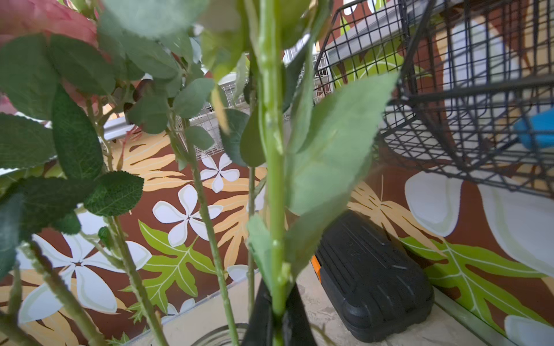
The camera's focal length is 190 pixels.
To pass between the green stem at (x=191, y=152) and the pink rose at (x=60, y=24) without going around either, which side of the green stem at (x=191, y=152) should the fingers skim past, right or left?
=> Left.
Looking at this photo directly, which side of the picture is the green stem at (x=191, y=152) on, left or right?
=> Left.
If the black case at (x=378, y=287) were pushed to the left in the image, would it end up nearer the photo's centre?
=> Yes.
